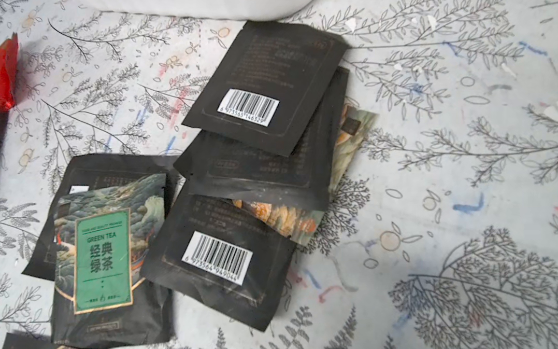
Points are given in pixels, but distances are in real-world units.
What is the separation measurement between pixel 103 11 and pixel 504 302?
0.332 metres

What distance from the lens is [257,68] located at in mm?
213

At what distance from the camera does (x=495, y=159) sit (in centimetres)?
17.7

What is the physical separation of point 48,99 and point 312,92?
0.708ft

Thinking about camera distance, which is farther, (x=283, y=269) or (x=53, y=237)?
(x=53, y=237)

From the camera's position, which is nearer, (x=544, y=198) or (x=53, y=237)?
(x=544, y=198)

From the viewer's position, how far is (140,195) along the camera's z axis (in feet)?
0.670

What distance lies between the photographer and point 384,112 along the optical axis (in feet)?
0.650

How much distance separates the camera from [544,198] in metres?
0.166

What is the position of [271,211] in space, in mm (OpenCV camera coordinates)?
(-5, 18, 181)

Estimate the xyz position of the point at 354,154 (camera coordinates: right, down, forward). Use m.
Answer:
(0.039, -0.010, 0.189)

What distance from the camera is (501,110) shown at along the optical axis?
0.605 feet

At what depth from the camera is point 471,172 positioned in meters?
0.177

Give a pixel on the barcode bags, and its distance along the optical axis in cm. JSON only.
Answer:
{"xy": [249, 106], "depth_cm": 20.1}

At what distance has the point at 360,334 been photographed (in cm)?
16.4

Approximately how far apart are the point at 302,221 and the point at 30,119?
9.25 inches

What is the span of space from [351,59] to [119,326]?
0.194m

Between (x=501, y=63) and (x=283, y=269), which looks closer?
(x=283, y=269)
